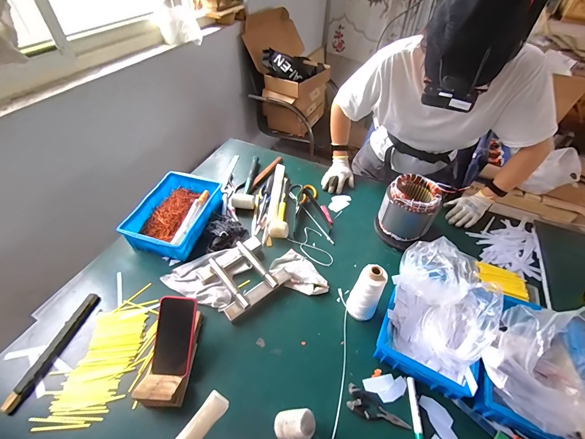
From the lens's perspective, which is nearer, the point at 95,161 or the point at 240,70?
the point at 95,161

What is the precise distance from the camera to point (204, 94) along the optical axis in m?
1.593

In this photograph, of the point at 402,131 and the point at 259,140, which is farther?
the point at 259,140

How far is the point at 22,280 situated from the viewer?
105.1 centimetres

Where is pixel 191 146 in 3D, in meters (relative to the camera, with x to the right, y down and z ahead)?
(-0.606, -0.440, 1.726)

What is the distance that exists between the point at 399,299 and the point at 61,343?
30.97 inches

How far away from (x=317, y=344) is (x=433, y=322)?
28.0 cm

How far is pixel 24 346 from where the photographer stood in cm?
65.1

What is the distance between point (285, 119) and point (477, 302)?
1.490 metres

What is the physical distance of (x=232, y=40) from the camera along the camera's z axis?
1.538 meters

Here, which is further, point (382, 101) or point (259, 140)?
point (259, 140)

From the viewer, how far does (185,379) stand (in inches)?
23.86

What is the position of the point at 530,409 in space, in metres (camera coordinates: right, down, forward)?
(0.439, 0.350, 0.529)

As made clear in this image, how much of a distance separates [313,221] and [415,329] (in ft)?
1.421

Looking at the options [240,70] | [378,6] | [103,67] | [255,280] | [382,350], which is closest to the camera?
[382,350]

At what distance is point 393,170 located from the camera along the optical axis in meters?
1.101

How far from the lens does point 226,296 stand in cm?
75.4

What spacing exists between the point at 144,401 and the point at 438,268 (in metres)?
0.677

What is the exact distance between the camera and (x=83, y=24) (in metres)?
1.058

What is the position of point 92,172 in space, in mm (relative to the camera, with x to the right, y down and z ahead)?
(-881, -205, 1266)

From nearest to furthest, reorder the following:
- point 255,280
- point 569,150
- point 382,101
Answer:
point 255,280 < point 382,101 < point 569,150

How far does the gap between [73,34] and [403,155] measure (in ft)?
4.134

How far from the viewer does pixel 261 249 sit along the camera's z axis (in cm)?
86.1
